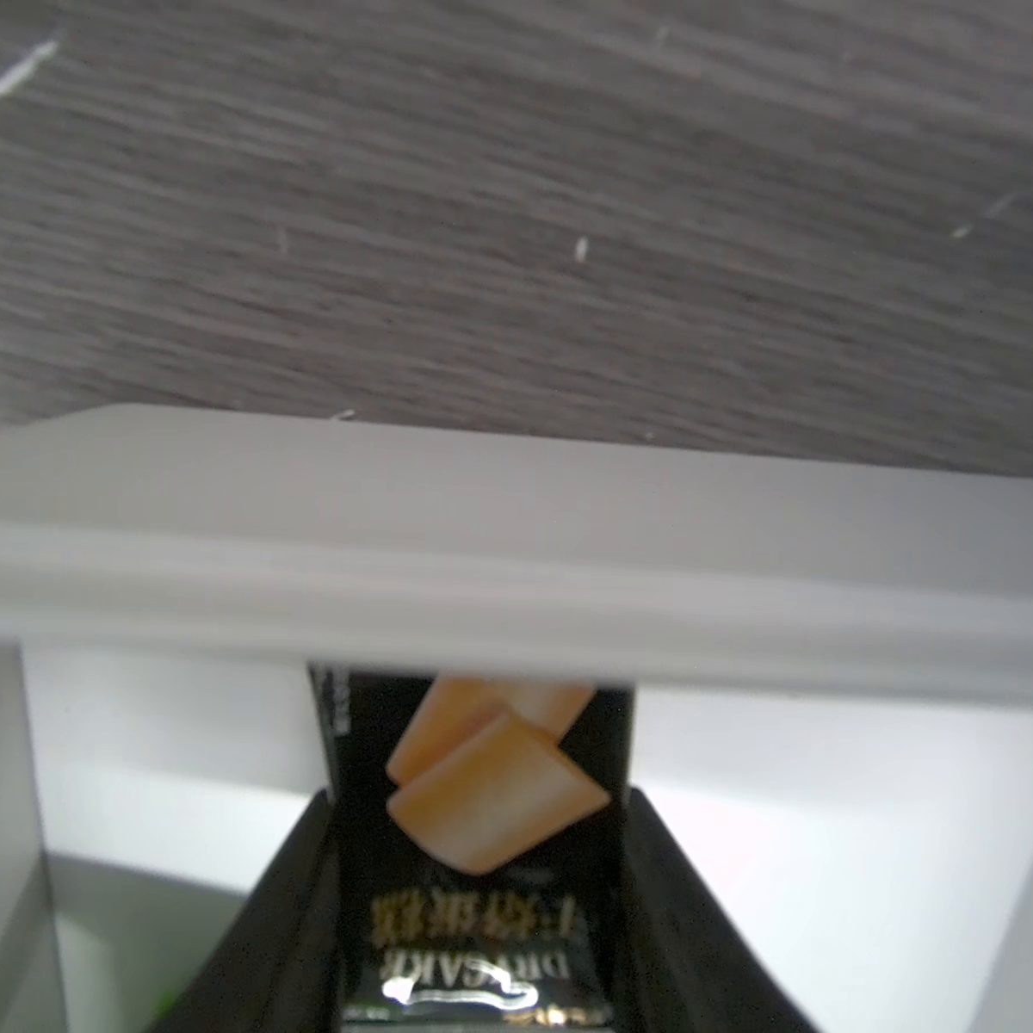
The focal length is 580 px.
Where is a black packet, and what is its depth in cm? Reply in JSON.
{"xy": [479, 894], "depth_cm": 7.0}
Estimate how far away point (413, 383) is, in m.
0.086
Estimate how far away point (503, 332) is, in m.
0.084
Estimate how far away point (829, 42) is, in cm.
7.5
